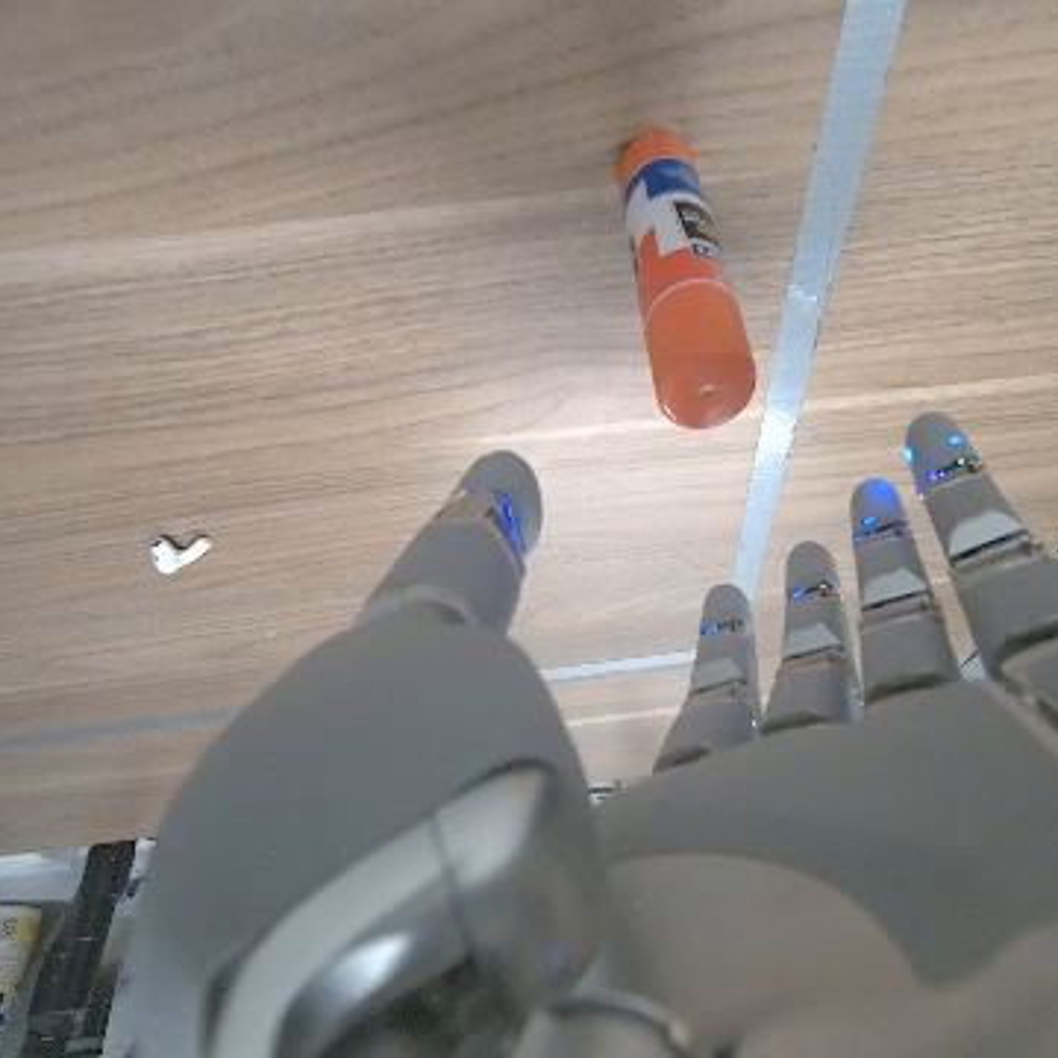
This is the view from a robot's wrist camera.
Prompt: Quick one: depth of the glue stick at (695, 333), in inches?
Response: approx. 7 inches

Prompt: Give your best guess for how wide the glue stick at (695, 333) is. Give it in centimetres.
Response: approx. 2 centimetres

